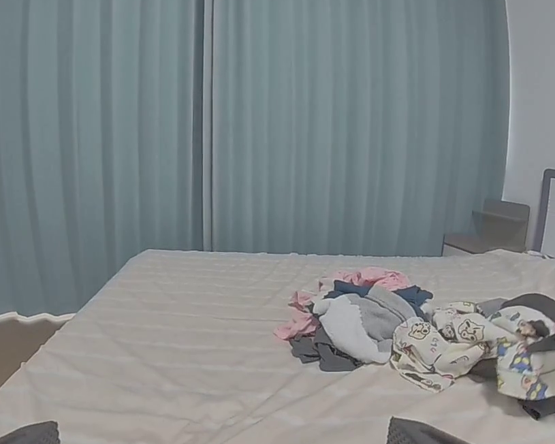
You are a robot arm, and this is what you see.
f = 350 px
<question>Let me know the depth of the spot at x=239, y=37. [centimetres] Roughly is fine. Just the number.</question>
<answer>154</answer>
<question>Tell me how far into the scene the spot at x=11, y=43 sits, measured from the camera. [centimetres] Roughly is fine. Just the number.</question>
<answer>131</answer>
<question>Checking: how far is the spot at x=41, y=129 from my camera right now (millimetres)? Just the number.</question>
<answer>1426</answer>
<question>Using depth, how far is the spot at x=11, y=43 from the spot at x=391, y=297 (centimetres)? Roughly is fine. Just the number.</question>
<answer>192</answer>
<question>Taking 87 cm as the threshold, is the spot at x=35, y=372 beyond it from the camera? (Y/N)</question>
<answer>N.</answer>
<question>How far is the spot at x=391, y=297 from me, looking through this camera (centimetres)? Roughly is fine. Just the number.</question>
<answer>75</answer>
